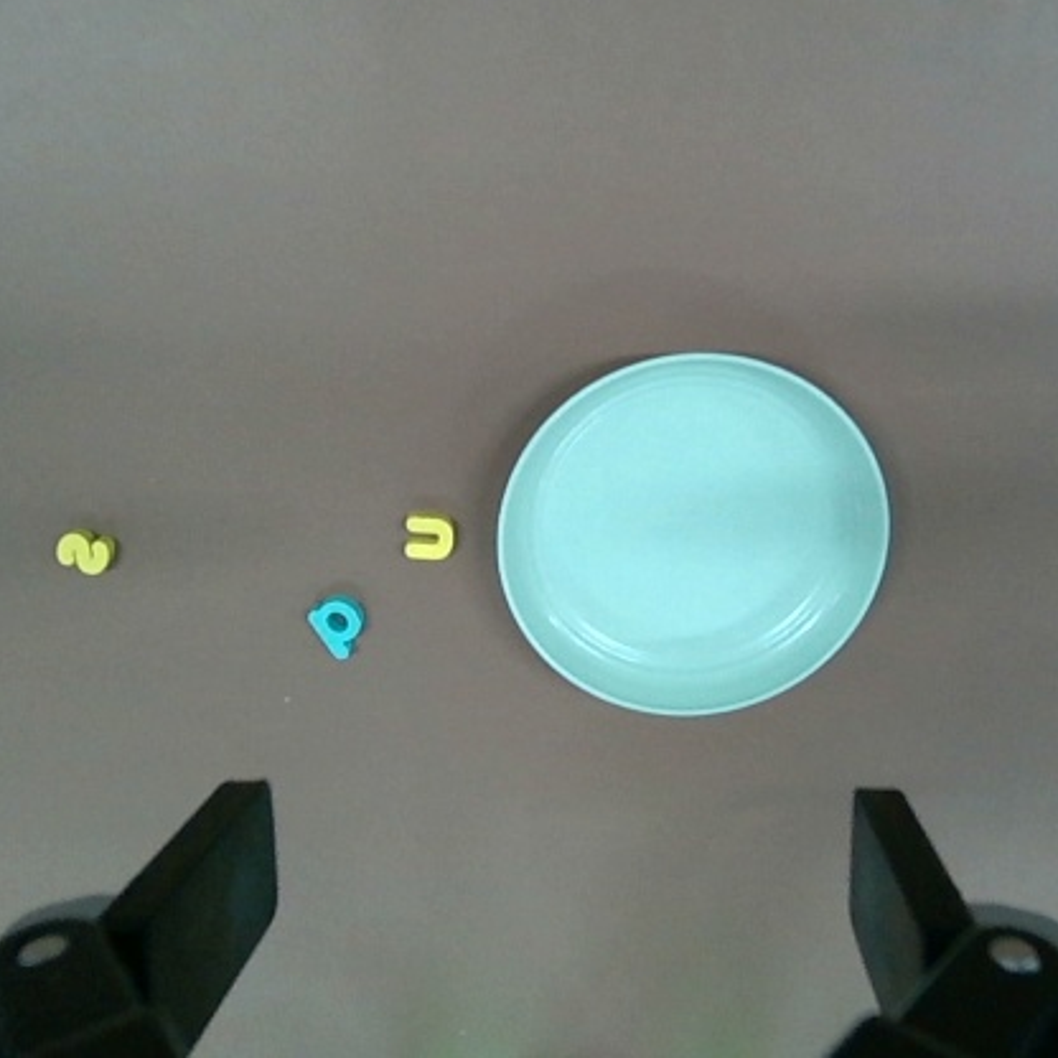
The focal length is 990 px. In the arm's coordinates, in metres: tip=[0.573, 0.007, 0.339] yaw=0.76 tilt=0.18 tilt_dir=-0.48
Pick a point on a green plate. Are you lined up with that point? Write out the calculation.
Green plate: at (695, 535)
Going straight down, the gripper lands at: (565, 377)
Gap right in the picture ~ 0.064 m
Gap up in the picture ~ -0.086 m
Picture right, in the arm's axes = (cos(yaw), sin(yaw)) = (cos(0.76), sin(0.76)) = (0.725, 0.689)
Picture up, in the arm's axes = (-sin(yaw), cos(yaw)) = (-0.689, 0.725)
Move = gap right * picture right + gap up * picture up = 0.064 * (0.725, 0.689) + (-0.086) * (-0.689, 0.725) = (0.106, -0.018) m
Goal = tip + move = (0.573, 0.007) + (0.106, -0.018) = (0.679, -0.011) m
Distance to move = sqrt(0.106**2 + (-0.018)**2) = 0.108 m
Lined up (within 0.02 m)? 0.108 >= 0.02, so no
